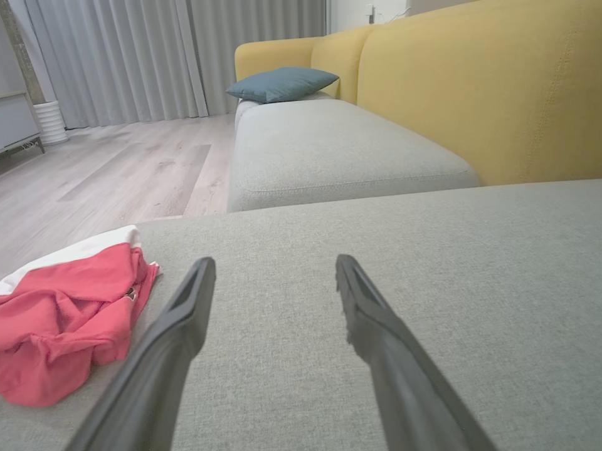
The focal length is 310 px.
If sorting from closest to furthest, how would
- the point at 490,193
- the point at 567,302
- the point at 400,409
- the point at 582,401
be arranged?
1. the point at 400,409
2. the point at 582,401
3. the point at 567,302
4. the point at 490,193

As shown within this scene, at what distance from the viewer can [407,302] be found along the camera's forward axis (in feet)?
0.902

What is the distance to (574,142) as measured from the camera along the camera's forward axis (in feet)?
2.039

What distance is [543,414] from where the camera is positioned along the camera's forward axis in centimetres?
19.3

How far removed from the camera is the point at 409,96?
1.074 metres

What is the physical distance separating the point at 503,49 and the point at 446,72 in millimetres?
206

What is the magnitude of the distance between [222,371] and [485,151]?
761mm

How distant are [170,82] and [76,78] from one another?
1.041 m

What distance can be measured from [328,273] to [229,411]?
15.9 centimetres

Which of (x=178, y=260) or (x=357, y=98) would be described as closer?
(x=178, y=260)

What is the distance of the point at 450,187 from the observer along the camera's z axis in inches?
27.24

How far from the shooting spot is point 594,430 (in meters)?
0.185

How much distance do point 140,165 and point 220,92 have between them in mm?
1897

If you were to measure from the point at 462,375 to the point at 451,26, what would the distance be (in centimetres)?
95.1

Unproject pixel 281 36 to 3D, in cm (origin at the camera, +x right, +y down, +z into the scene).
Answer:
(-21.0, -204.5, 334.4)

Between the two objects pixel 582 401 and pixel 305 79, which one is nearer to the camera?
pixel 582 401

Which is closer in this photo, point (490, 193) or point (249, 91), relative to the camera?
point (490, 193)

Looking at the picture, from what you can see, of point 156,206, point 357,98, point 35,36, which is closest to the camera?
point 156,206

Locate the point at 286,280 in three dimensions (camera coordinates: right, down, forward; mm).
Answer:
(-15, 55, 306)

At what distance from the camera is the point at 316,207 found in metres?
0.483

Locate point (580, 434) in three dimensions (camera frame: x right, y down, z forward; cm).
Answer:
(17.0, 12.7, 18.4)

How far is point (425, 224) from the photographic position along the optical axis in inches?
15.50

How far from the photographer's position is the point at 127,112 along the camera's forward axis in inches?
134.23
